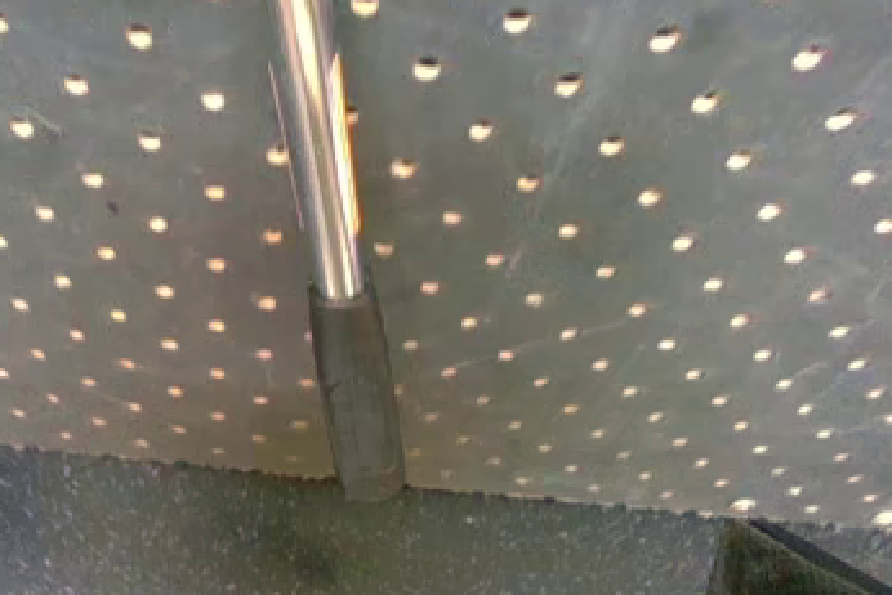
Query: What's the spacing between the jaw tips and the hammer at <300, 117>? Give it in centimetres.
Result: 7.9
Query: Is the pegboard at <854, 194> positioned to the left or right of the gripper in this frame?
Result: right
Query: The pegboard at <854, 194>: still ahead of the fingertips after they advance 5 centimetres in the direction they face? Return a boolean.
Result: True
